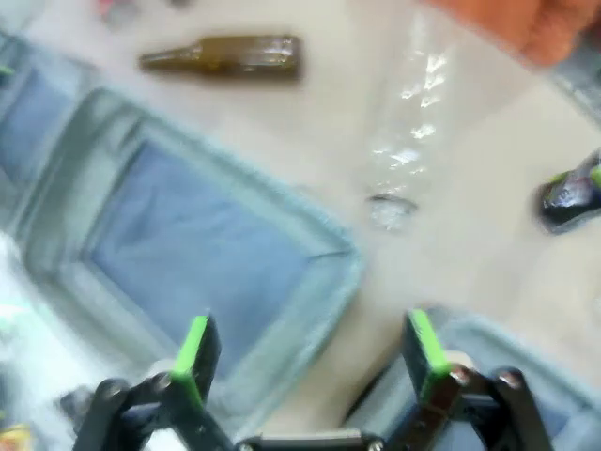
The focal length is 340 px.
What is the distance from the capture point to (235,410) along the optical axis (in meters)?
0.28

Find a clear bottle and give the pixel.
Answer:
(403, 141)

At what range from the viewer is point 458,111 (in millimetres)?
335

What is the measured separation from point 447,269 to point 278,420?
0.23 metres

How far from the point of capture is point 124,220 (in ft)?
1.15

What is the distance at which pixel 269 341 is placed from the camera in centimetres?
30.9

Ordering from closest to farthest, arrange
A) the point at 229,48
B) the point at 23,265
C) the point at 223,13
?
the point at 23,265, the point at 229,48, the point at 223,13

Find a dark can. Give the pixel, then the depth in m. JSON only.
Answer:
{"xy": [567, 195], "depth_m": 0.250}

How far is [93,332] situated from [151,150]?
8.10 inches

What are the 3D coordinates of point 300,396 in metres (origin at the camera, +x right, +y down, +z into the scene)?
(0.000, 0.162, 0.310)

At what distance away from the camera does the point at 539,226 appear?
0.31m

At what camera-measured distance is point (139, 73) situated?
15.04 inches

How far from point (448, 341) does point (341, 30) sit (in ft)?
1.20

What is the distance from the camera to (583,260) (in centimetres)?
29.5

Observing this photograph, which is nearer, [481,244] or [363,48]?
[481,244]

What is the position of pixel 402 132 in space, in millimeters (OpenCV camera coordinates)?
(106, -104, 336)

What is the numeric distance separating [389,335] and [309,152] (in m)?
0.20

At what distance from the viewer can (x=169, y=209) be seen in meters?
0.35
